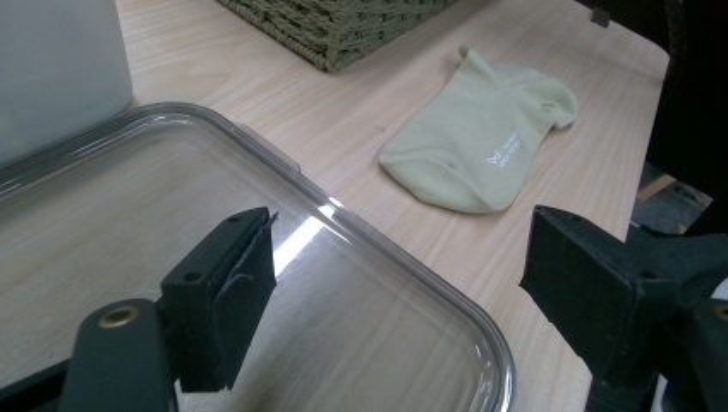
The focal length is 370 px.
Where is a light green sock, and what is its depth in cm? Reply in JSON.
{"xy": [459, 153], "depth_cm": 22.0}
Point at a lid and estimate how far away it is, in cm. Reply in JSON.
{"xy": [375, 340], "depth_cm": 14.4}
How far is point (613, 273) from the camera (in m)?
0.070
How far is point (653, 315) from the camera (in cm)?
6.6
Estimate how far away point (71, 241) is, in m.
0.137
